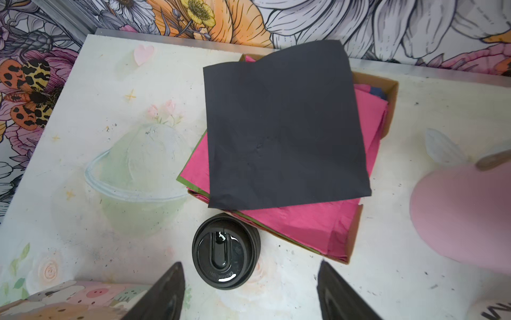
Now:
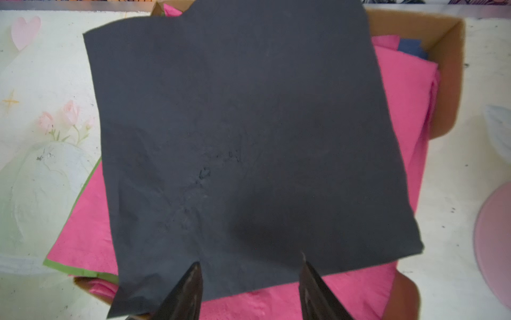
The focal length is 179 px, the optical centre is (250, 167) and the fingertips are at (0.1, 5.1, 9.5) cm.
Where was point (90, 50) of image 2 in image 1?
[205, 77]
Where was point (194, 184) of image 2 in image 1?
[253, 150]
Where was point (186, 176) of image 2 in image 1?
[249, 146]
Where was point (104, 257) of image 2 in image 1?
[204, 182]
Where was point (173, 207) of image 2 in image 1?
[241, 161]
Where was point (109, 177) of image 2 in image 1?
[210, 142]
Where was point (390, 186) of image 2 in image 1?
[357, 159]
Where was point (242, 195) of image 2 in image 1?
[278, 158]
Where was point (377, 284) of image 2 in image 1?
[347, 212]
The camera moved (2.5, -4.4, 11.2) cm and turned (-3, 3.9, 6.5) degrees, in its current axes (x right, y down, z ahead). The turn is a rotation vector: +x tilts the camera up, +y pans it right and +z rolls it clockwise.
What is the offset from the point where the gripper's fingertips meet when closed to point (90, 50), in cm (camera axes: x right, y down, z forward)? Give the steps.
In image 1: (205, 77)
Lens distortion: small
Corrected for the turn = (205, 77) rotated by (3, -3.9, -6.5) degrees = (179, 70)
Disparity in x = 179 - 90 = 89 px
Pixels from centre = 179 - 250 = -71 px
Depth = (focal length · move right - pixels from centre · move ahead) / disparity = (179 · 2.5 - (-71) · 11.2) / 89 = (447.5 - (-795.2)) / 89 = 1242.7 / 89 = 14.0 cm
Right of the camera ≈ -12.6 cm
Down from the camera ≈ -8.6 cm
From the fingertips = (right, down, depth) - fingertips = (-12.6, -8.6, 14.0) - (0.1, 5.1, 9.5) = (-12.7, -13.7, 4.5) cm
Is that point where the fingertips would close? no
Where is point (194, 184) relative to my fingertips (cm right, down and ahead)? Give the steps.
In image 1: (253, 150)
Lens distortion: small
Corrected for the turn = (253, 150) rotated by (3, -3.9, -6.5) degrees = (238, 141)
Disparity in x = 238 - 194 = 44 px
Pixels from centre = 238 - 250 = -12 px
Depth = (focal length · move right - pixels from centre · move ahead) / disparity = (179 · 2.5 - (-12) · 11.2) / 44 = (447.5 - (-134.4)) / 44 = 581.9 / 44 = 13.2 cm
Right of the camera = (x - centre x) · depth / focal length = (194 - 250) · 13.2 / 179 = -4.1 cm
Down from the camera = (y - centre y) · depth / focal length = (184 - 167) · 13.2 / 179 = 1.3 cm
From the fingertips = (right, down, depth) - fingertips = (-4.1, 1.3, 13.2) - (0.1, 5.1, 9.5) = (-4.2, -3.8, 3.7) cm
Is that point where the fingertips would close? no
